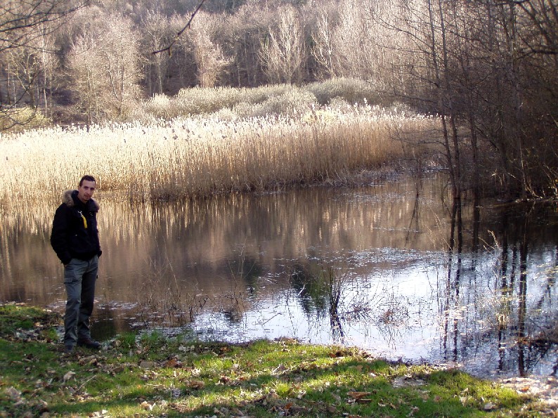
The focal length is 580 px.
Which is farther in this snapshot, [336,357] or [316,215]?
[316,215]

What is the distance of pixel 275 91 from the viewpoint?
3894 cm

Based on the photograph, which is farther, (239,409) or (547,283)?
(547,283)

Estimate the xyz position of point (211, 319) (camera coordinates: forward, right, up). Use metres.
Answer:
(7.75, -0.90, -1.47)

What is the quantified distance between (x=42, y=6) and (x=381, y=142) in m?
12.9

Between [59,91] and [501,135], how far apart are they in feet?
138

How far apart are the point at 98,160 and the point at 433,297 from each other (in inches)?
515

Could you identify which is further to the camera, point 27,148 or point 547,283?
point 27,148

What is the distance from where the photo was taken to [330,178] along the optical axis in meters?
19.1

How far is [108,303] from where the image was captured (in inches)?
340

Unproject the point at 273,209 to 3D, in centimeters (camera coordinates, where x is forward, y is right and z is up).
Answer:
(1580, -16, -2)

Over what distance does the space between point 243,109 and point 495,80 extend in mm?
22612

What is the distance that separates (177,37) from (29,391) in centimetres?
323

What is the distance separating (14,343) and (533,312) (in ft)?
19.7

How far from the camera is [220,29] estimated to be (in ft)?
183

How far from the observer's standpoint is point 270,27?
53.5m

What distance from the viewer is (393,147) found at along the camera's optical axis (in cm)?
2061

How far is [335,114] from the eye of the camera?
21375 mm

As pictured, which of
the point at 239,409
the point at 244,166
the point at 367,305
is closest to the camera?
the point at 239,409

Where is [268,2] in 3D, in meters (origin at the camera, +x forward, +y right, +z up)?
(58.59, -1.10, 20.83)

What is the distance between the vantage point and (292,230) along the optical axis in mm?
13281

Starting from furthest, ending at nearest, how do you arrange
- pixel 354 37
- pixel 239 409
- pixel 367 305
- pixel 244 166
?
pixel 354 37 > pixel 244 166 > pixel 367 305 > pixel 239 409

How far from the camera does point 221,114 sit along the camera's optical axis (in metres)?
32.2
